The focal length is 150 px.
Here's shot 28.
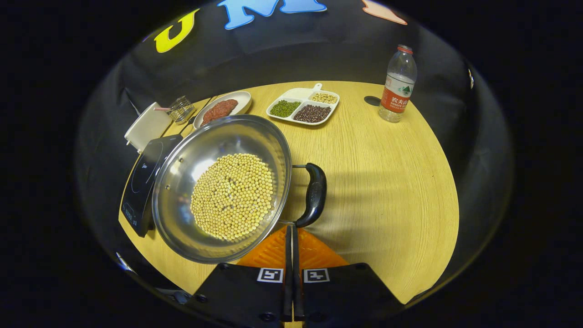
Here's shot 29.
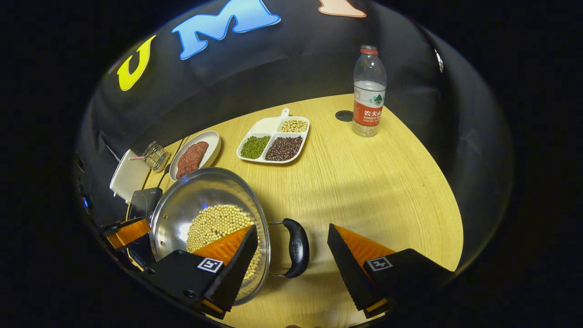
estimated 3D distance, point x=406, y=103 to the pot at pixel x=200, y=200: 79 cm
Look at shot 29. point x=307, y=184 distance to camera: 25 cm
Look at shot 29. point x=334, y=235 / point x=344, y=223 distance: 8 cm
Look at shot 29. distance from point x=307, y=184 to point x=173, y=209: 30 cm
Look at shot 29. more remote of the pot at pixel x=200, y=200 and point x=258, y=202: the pot at pixel x=200, y=200
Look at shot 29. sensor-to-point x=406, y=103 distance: 42 cm
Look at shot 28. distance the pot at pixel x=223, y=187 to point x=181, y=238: 13 cm
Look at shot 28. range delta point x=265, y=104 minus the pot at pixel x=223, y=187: 16 cm
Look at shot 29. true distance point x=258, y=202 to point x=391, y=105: 63 cm
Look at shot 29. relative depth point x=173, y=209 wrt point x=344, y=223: 3 cm
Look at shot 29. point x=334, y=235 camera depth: 13 cm
